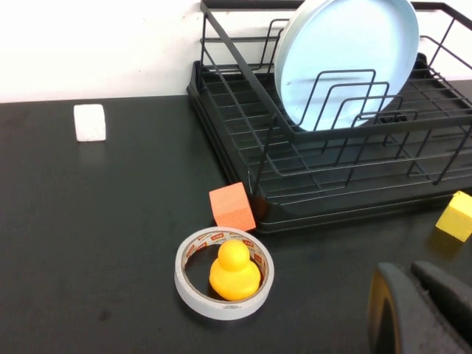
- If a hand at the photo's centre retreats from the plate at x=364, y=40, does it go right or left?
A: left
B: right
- A
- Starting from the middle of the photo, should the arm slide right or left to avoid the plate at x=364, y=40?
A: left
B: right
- A
